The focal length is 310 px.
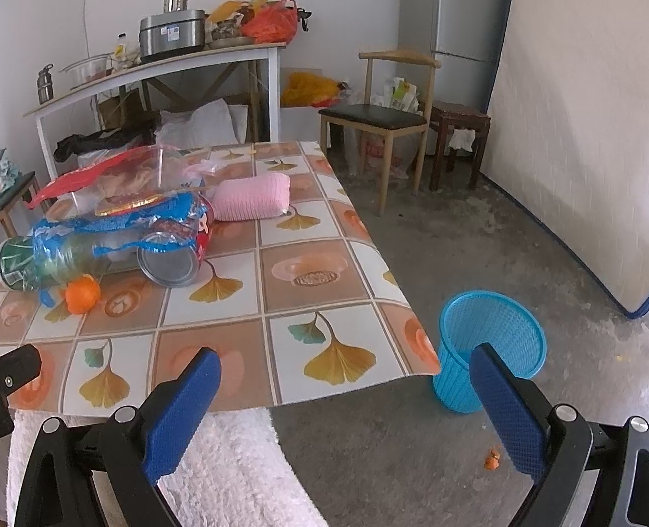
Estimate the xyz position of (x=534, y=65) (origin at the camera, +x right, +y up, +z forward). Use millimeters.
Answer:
(1125, 1095, 1124)

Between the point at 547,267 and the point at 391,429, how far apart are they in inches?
38.32

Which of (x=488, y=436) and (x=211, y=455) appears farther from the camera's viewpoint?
(x=488, y=436)

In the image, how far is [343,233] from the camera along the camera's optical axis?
0.355 meters

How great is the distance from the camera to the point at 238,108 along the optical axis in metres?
1.485

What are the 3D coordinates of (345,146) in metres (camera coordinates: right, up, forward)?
(0.112, 0.657, 1.639)

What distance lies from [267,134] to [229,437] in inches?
72.76

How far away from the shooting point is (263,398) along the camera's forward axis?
0.196 m

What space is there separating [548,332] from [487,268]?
35.1cm

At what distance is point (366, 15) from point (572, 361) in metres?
2.490

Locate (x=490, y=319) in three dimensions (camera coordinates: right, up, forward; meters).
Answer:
(0.404, -0.138, 0.666)

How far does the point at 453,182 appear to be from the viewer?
65.10 inches

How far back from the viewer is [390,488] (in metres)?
0.504

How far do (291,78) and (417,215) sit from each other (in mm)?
1475

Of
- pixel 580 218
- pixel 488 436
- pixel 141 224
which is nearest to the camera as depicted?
pixel 141 224

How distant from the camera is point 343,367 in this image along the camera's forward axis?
215mm

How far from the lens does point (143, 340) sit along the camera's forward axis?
22.7 centimetres

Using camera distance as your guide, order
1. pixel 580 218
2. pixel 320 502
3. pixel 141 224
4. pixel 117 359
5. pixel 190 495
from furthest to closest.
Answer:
pixel 580 218
pixel 320 502
pixel 141 224
pixel 117 359
pixel 190 495

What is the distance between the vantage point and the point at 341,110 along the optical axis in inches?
51.13

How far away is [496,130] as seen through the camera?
1.556 meters

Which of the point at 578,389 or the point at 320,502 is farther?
the point at 578,389

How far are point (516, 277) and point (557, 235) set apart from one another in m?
0.499

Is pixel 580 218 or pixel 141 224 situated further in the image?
pixel 580 218
